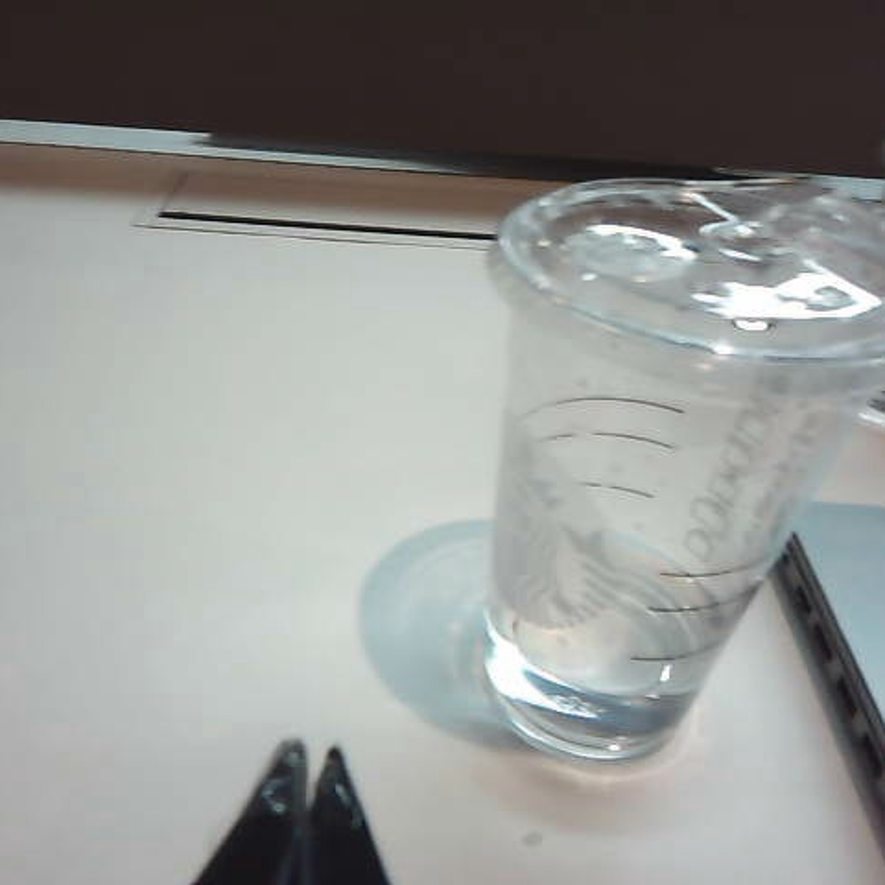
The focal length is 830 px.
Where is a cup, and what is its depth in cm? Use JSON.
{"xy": [708, 327], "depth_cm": 16.3}
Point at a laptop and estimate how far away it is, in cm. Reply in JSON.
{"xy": [873, 579], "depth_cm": 29.4}
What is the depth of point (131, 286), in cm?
48.7
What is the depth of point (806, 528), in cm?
31.5
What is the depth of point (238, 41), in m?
0.630
